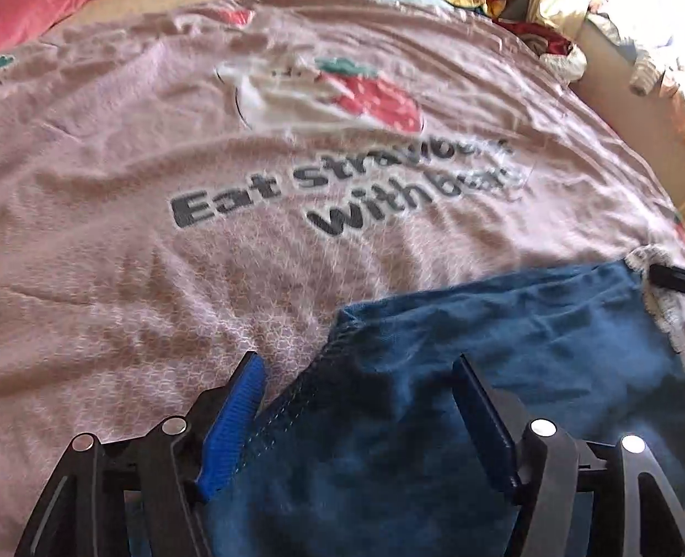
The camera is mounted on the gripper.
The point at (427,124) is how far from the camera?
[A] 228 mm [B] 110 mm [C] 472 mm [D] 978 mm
A
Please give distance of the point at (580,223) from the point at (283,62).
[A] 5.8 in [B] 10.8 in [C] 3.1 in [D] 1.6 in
B
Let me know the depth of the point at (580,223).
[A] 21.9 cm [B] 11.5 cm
A
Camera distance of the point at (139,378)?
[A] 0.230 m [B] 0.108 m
B
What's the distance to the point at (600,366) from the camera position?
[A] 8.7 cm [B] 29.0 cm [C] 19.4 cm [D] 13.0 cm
D
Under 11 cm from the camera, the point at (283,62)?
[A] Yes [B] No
B
